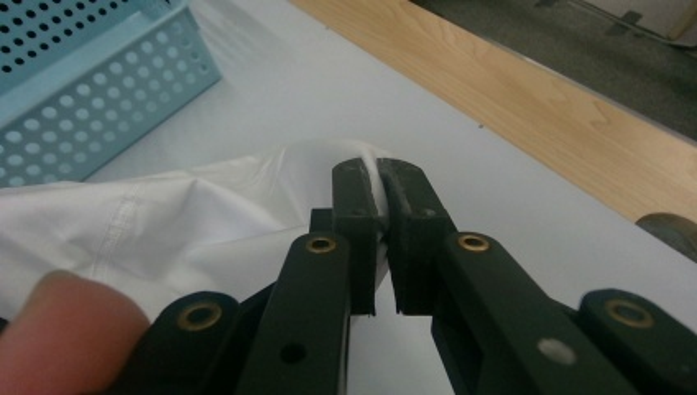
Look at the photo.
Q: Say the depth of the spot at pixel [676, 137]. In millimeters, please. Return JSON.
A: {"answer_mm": 284}
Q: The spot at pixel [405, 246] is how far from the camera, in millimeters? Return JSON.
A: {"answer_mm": 81}
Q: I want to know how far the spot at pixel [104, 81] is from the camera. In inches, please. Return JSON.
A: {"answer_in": 11.4}
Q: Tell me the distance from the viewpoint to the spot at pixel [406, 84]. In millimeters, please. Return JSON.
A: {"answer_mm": 326}
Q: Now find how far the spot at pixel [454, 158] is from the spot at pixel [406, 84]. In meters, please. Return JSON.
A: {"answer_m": 0.090}
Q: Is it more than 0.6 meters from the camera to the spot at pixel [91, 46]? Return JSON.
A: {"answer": false}
